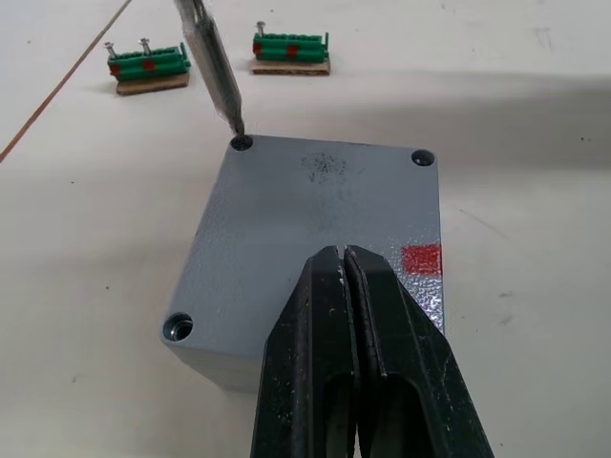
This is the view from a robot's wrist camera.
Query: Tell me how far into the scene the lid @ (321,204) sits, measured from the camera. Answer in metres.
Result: That's 0.115 m.
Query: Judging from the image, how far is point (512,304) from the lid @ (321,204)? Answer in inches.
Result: ~3.6 in
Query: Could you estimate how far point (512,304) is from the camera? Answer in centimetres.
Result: Point (512,304) sits about 14.8 cm away.
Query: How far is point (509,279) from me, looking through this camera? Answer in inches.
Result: About 6.1 in.
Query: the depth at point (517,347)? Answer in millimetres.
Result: Looks like 138 mm.
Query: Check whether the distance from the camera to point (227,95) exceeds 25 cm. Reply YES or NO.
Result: NO
